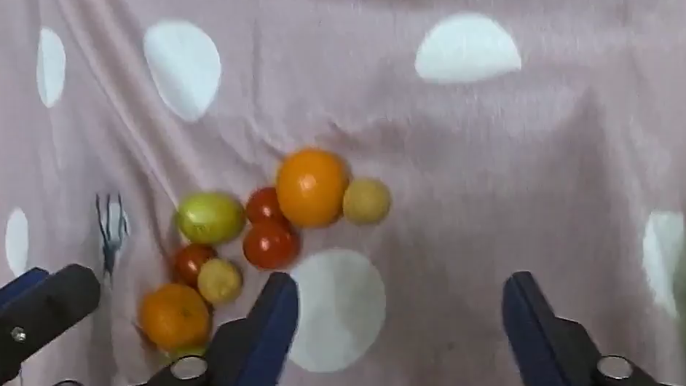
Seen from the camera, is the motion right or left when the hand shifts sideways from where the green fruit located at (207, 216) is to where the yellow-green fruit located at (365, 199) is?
right

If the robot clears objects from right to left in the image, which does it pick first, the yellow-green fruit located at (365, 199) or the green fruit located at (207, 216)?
the yellow-green fruit

